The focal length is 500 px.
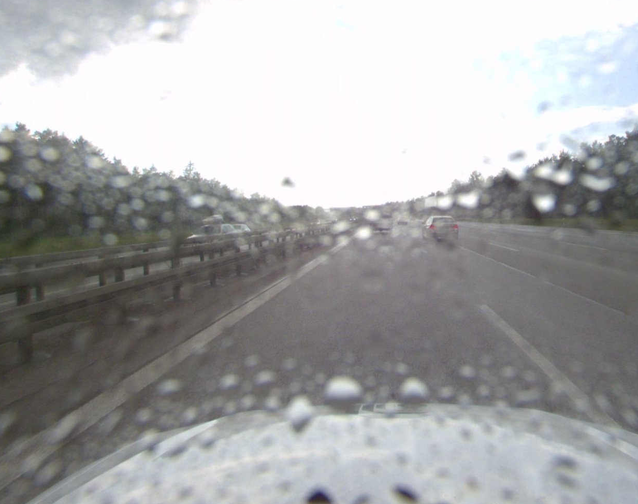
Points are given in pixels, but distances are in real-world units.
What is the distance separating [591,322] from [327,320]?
146 inches

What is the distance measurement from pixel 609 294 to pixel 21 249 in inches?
2212

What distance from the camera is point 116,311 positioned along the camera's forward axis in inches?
314

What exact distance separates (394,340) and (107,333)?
386 centimetres

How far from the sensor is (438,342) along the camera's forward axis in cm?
605

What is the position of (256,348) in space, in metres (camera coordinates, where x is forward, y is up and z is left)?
(6.19, -1.11, 0.69)

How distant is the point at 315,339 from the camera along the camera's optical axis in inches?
253

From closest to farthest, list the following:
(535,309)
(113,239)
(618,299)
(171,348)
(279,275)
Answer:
(171,348) → (535,309) → (618,299) → (279,275) → (113,239)

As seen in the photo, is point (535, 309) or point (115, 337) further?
point (535, 309)

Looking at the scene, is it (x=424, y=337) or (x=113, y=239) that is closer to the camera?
(x=424, y=337)

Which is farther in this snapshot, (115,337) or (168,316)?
(168,316)

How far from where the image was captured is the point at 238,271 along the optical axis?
1414 cm

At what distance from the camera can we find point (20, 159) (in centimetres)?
6600

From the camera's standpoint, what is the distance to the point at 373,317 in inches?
298

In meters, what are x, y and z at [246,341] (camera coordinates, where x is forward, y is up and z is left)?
(6.40, -1.06, 0.83)

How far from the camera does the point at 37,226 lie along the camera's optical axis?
7387cm

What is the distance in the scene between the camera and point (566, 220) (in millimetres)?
53169

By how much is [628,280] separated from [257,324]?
8195mm

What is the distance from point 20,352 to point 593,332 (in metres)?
6.97

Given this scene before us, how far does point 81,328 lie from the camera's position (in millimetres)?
7838

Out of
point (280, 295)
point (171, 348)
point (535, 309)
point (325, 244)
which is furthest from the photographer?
point (325, 244)

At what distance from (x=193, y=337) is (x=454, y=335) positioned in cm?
332

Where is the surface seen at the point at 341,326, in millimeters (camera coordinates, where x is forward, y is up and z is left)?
(7033, -1004, -355)
